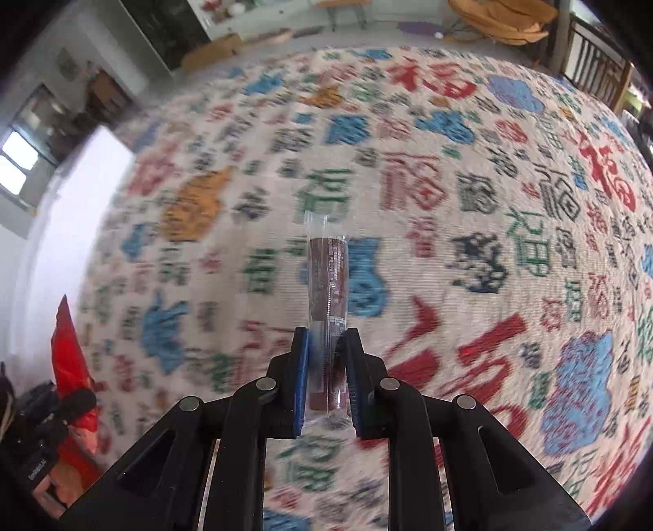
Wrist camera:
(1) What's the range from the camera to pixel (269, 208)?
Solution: Roughly 8.1 in
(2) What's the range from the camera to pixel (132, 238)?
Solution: Roughly 9.8 in
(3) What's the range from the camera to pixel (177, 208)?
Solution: Roughly 9.5 in
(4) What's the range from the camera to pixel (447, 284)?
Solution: Roughly 6.0 in
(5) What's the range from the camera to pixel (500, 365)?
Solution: Roughly 4.9 in
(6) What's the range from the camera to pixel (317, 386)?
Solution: Roughly 4.4 in
